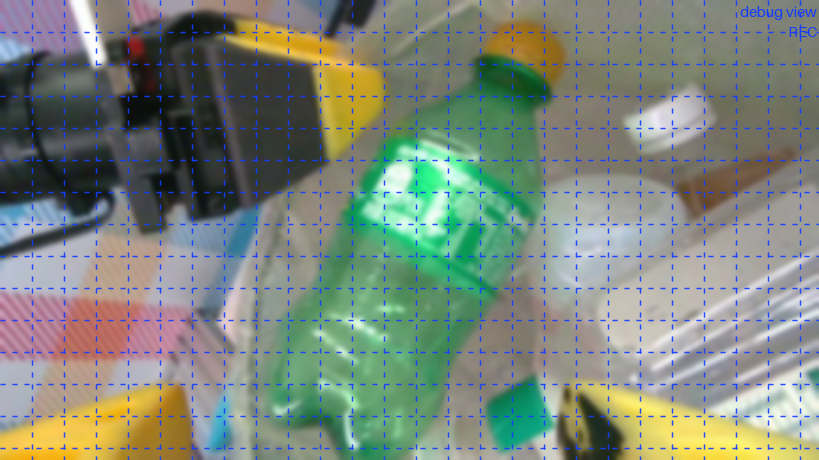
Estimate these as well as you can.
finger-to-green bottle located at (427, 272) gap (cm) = 7.7
